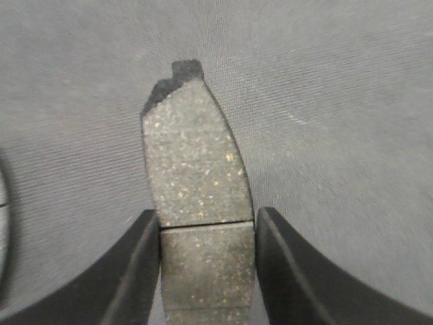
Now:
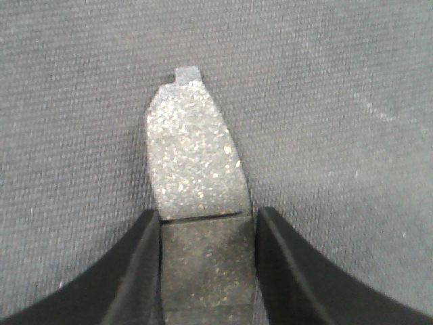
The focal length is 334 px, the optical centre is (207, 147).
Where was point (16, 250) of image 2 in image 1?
[105, 202]
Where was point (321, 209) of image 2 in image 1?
[269, 174]
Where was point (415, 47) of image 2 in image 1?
[315, 83]
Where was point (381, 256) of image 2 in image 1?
[306, 199]
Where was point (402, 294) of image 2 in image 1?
[322, 220]
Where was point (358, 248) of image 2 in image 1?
[292, 195]
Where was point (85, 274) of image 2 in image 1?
on the gripper
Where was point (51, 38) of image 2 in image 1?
[119, 92]
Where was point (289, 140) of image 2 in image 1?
[248, 137]
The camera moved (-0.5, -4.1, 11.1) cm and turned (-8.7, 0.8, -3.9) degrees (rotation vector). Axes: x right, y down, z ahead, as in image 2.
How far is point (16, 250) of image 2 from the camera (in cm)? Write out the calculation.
In image 1: (105, 202)
Lens distortion: small
Corrected for the turn = (105, 202) rotated by (8.7, -0.8, 3.9) degrees = (99, 144)
Shift in y = 144 - 250 = -106 px
Pixels from centre = 144 - 147 = -3 px
Depth = (focal length * move down - pixels from centre * move ahead) / shift = (334 * (-4.1) - (-3) * 11.1) / (-106) = (-1369.4 - (-33.3)) / (-106) = -1336.1 / (-106) = 12.6 cm
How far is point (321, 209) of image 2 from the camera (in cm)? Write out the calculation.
In image 1: (269, 174)
Lens distortion: small
Corrected for the turn = (269, 174) rotated by (8.7, -0.8, 3.9) degrees = (264, 127)
Shift in y = 127 - 209 = -82 px
Pixels from centre = 127 - 147 = -20 px
Depth = (focal length * move down - pixels from centre * move ahead) / shift = (334 * (-4.1) - (-20) * 11.1) / (-82) = (-1369.4 - (-222)) / (-82) = -1147.4 / (-82) = 14.0 cm
